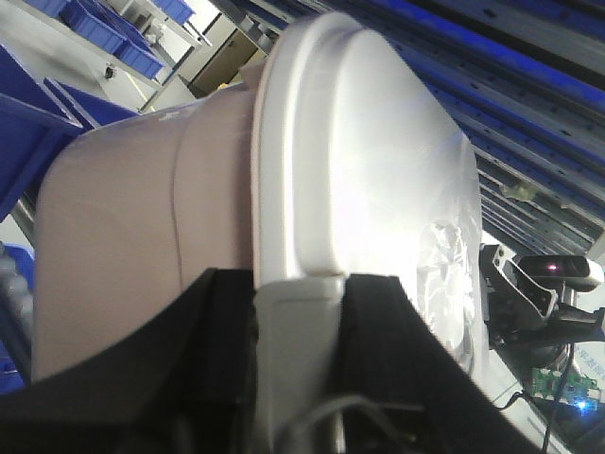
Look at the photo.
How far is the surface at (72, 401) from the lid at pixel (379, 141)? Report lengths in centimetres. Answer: ~15.0cm
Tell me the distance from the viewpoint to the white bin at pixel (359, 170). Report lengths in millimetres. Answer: About 167mm from the camera.
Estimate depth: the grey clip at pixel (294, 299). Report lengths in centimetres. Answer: The depth is 10.6cm.
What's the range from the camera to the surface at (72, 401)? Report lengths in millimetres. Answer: Around 62mm.
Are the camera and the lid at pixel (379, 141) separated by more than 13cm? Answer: Yes
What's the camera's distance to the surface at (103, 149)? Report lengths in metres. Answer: 0.219m.
